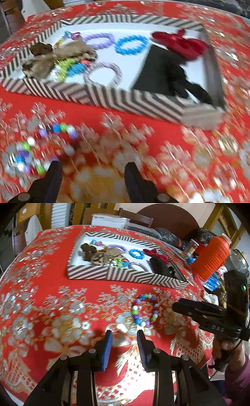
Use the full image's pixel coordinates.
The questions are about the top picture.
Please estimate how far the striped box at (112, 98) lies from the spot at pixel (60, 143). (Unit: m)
Close to 0.075 meters.
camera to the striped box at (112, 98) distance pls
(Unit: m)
Roughly 0.172 meters.
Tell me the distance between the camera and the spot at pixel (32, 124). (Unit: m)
Around 0.187 meters.
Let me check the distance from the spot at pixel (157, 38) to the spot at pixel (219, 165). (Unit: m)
About 0.226 meters, straight-line.
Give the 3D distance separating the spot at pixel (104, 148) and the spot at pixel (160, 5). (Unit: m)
0.504 meters or so.
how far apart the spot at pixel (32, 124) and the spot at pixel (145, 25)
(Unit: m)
Around 0.284 meters.
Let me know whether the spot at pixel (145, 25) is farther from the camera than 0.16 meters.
yep
